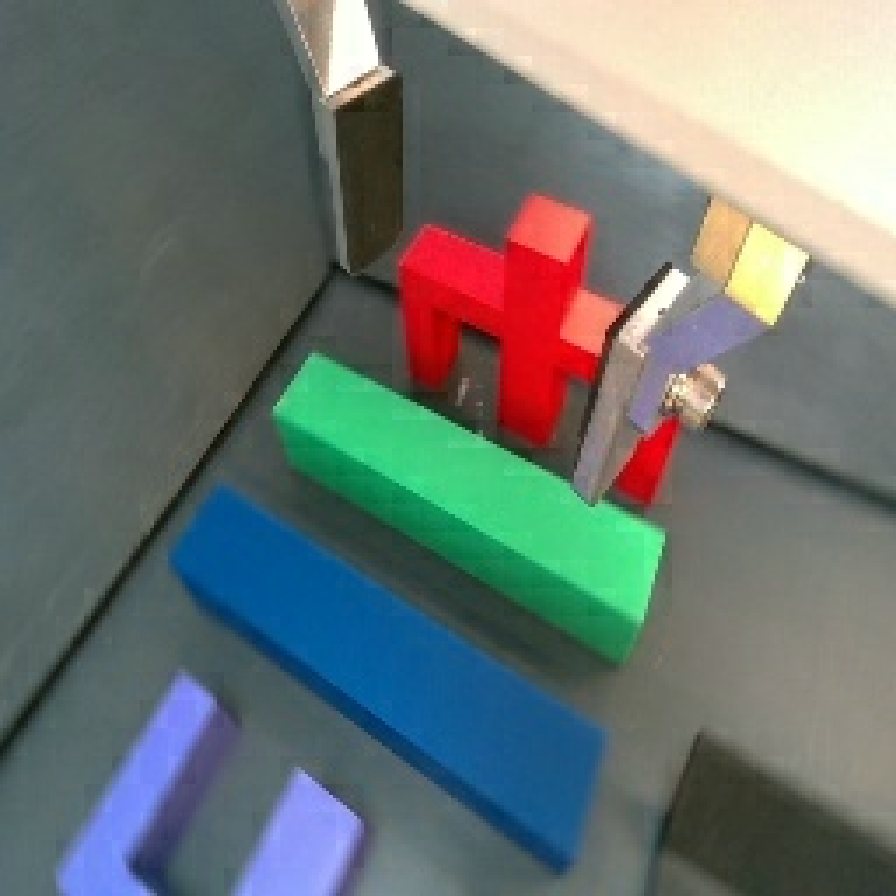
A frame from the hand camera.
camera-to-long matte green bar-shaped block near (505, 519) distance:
255 mm
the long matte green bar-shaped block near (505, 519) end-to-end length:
196 mm
